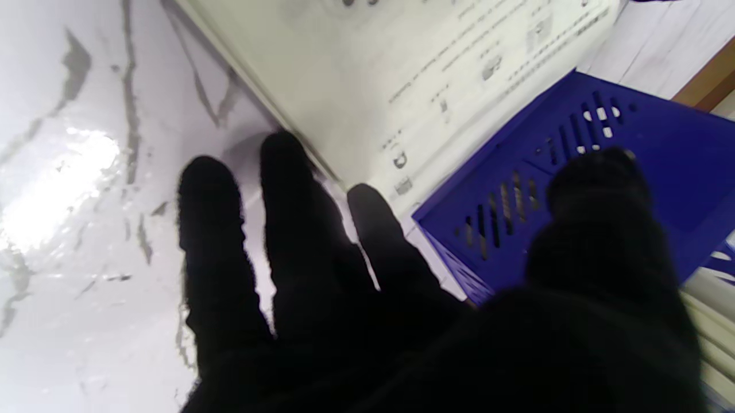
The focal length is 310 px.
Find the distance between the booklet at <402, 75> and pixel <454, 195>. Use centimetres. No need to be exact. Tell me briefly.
Looks like 11 cm.
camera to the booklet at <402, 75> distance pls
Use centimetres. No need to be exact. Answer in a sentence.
I'd say 14 cm.
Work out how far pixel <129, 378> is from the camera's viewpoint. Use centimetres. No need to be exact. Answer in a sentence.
Pixel <129, 378> sits about 14 cm away.
